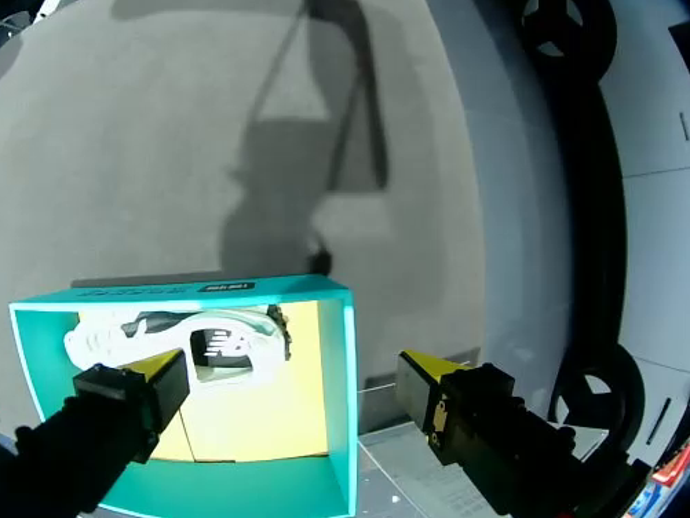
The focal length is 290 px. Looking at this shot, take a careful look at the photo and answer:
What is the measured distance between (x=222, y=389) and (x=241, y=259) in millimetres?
161

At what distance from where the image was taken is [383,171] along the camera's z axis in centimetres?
39.3

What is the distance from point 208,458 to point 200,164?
17.08 inches

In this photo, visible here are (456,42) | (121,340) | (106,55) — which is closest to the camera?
(121,340)

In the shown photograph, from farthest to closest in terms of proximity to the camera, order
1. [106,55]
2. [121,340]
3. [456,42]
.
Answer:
[456,42] > [106,55] > [121,340]

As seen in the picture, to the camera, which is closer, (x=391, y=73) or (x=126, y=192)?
(x=126, y=192)

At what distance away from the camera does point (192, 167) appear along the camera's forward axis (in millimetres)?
325

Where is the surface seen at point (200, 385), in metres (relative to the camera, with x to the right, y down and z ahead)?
(-0.144, 0.132, 0.253)

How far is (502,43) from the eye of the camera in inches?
53.70

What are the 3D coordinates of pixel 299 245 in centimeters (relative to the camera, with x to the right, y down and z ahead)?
(-5.8, -1.7, 36.7)

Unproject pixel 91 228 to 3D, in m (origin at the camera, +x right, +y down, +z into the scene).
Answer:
(-0.346, -0.041, 0.288)

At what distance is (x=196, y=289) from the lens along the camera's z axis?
0.858 feet

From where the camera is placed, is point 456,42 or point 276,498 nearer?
point 276,498

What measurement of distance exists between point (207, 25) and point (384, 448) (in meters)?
0.69

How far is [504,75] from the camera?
135.5 cm

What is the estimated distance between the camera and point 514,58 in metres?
1.39

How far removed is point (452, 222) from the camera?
0.43 meters

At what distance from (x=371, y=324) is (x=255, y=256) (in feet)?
0.59

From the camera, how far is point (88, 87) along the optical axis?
0.863ft

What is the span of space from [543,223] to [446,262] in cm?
143.0

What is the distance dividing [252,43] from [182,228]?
0.29 metres

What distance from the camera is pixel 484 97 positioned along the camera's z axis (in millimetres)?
1304

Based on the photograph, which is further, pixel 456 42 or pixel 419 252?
pixel 456 42
